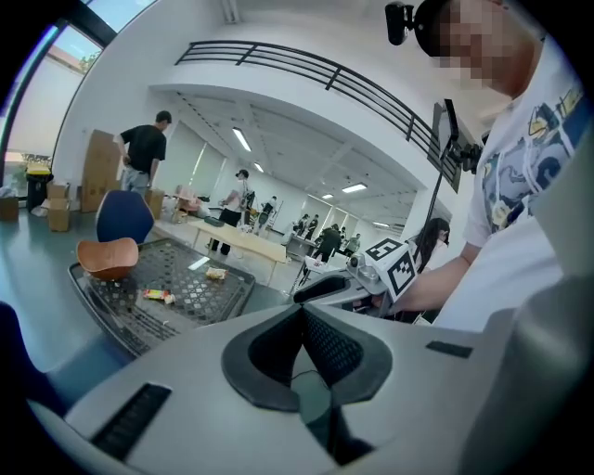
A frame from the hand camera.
### What is the distance between the camera and point (351, 222)? Tell me briefly.
Somewhere near 4.67 m.

### Depth reading at point (306, 112)? Tell me briefly.
Maybe 1.53 m.

### Where along the depth axis is point (392, 174), counting from the camera? Answer in a sentence.
I'd estimate 2.48 m.

### I'd like the distance from the camera to point (289, 276). Tell me briefly.
Maybe 3.06 m.

### Relative to the camera, is point (379, 274) nearer than point (400, 178)?
Yes.

### Along the viewing direction, how far away is point (260, 170)? Tell me briefly.
About 4.23 m from the camera.

